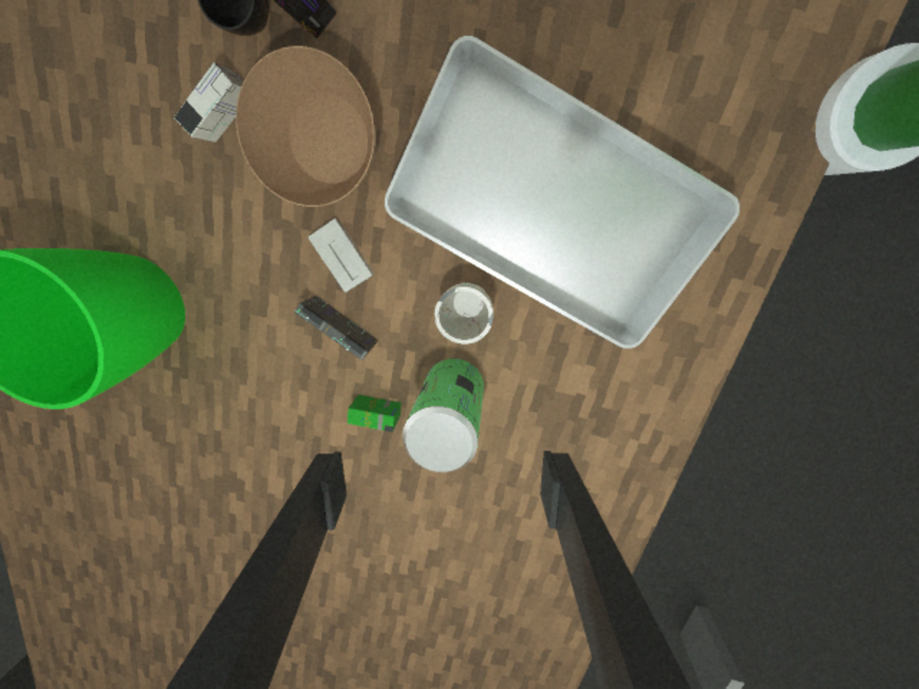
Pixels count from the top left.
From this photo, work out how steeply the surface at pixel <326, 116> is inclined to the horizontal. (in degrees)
0

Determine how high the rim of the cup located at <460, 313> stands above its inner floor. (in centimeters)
5.2

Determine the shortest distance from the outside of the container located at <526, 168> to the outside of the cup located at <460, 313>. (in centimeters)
1.9

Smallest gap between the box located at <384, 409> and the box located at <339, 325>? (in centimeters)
6.1

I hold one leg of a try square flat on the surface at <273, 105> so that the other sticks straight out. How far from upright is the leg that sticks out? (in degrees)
63

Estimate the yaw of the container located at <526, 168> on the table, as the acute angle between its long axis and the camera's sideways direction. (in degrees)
28

